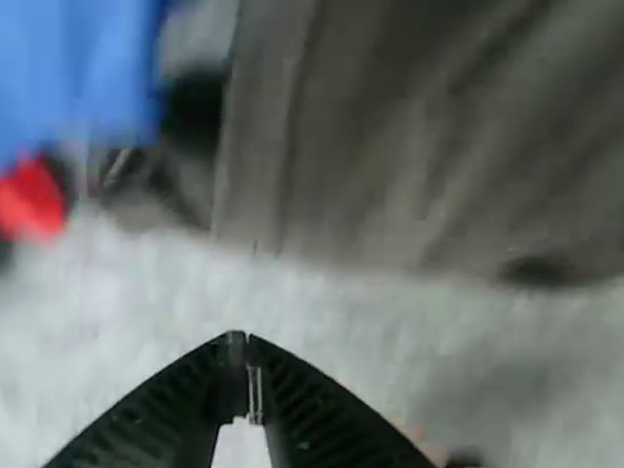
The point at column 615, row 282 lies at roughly 20.4 cm from the camera.
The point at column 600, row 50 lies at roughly 17.1 cm from the camera.
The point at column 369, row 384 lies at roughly 21.9 cm from the camera.
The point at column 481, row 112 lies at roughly 17.6 cm from the camera.
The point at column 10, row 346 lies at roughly 21.0 cm from the camera.
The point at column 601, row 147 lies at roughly 18.4 cm from the camera.
